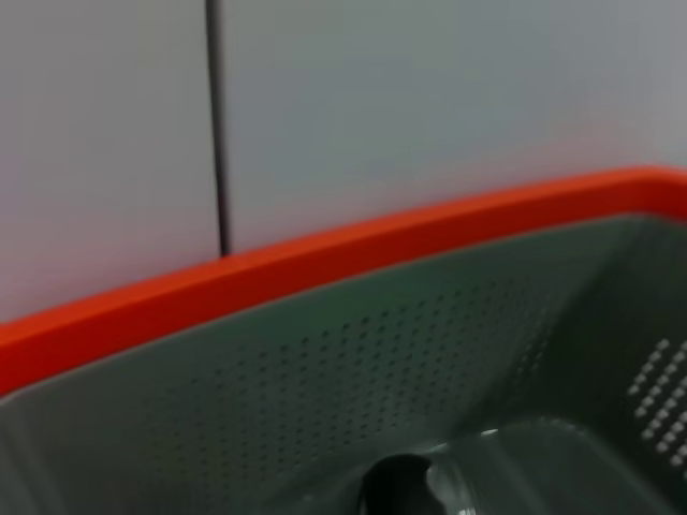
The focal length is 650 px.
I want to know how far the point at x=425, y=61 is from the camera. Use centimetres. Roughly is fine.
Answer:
The depth is 24 cm.
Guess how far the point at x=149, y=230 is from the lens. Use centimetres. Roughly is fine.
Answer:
About 24 cm.
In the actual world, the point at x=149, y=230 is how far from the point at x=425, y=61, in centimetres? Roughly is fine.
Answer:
That's roughly 12 cm.
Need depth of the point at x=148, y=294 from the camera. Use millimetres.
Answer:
About 232 mm from the camera.
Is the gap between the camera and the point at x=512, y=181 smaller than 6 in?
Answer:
no
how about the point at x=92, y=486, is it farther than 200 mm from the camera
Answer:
yes
